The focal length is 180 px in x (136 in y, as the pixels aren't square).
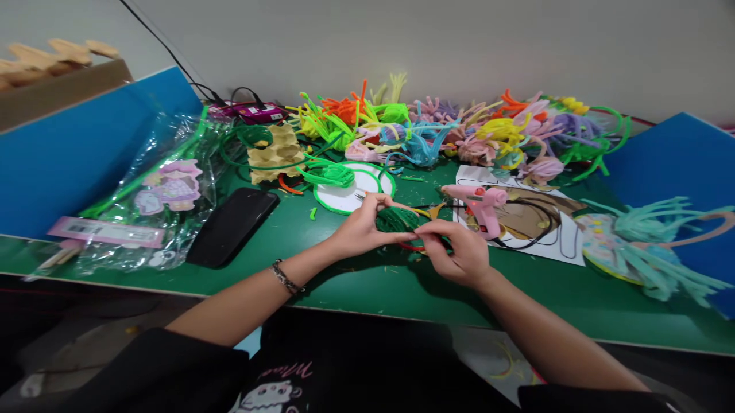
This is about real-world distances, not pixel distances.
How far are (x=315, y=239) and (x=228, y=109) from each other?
20.55 inches

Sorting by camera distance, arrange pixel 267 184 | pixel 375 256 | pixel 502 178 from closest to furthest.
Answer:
pixel 375 256 < pixel 267 184 < pixel 502 178

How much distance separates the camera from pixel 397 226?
0.671 feet

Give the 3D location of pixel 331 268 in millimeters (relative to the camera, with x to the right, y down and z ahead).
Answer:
(-43, 119, 258)

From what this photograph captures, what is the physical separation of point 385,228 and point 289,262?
0.121 metres

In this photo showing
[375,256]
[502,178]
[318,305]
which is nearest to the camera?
[318,305]

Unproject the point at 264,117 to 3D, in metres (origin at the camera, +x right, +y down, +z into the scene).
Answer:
(-0.250, -0.299, 0.467)

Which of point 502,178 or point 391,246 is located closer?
point 391,246

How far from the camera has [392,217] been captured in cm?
20.3

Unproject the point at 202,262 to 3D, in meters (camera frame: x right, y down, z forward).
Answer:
(-0.228, 0.107, 0.260)

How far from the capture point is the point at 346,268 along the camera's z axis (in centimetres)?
25.7

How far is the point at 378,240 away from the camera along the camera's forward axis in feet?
0.686

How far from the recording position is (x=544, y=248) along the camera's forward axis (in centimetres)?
29.2

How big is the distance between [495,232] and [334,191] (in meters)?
0.276

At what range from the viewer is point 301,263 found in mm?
207

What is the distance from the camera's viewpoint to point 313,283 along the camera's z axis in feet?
0.802

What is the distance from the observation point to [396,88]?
425 mm

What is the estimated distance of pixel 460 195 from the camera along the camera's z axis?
29.7 centimetres

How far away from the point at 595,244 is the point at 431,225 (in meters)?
0.354

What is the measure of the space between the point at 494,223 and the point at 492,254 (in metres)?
0.069

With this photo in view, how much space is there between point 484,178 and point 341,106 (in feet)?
1.156

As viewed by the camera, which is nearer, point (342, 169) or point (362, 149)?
point (342, 169)

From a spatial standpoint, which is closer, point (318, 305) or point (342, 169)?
point (318, 305)
